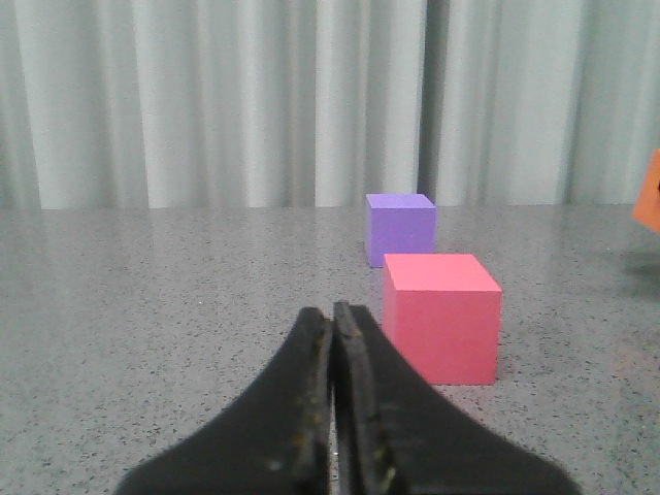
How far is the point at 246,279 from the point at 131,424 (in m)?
0.201

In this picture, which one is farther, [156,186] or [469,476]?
[156,186]

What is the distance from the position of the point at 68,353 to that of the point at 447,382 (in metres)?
0.243

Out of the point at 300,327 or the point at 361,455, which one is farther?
the point at 300,327

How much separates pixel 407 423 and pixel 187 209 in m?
0.671

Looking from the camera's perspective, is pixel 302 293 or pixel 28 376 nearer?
pixel 28 376

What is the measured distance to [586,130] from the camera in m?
0.738

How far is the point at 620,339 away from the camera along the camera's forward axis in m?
0.356

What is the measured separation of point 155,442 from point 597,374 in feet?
0.846

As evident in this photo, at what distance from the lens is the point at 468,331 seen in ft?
0.956

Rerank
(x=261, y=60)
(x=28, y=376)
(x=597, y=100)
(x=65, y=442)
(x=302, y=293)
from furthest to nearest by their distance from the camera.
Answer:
(x=597, y=100)
(x=261, y=60)
(x=302, y=293)
(x=28, y=376)
(x=65, y=442)

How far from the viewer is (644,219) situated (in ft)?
1.416

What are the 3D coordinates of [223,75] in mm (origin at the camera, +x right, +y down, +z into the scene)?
(-146, -201, 686)

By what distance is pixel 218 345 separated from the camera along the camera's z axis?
34.3cm

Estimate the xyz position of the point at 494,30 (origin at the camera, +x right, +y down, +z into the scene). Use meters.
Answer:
(0.223, -0.264, 0.693)

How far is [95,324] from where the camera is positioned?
0.375m

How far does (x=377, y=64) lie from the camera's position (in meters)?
0.692

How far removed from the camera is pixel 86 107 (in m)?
0.687

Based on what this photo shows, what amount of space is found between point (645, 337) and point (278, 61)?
1.725 ft

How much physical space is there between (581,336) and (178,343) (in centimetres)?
28.0

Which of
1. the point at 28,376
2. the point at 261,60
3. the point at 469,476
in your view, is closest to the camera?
the point at 469,476

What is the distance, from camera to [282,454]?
6.0 centimetres

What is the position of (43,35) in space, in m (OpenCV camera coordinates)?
(-0.361, -0.238, 0.641)
